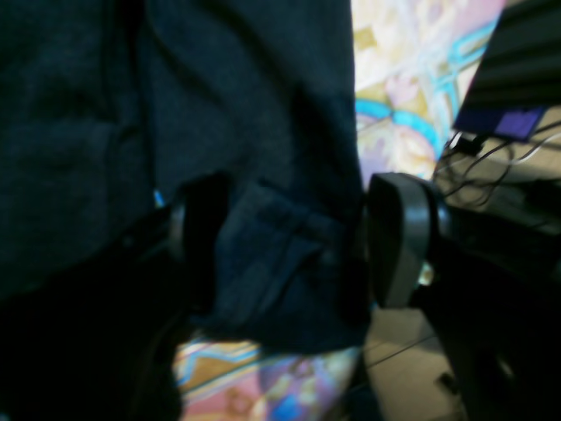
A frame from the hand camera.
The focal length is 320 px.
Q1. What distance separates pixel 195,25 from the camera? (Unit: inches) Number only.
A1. 4.1

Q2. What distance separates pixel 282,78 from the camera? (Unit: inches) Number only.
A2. 4.2

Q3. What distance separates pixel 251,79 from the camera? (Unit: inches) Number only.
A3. 4.3

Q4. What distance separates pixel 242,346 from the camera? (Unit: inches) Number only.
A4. 5.5

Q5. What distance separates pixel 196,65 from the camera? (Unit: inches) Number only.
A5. 4.2

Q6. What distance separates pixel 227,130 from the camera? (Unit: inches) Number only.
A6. 4.5

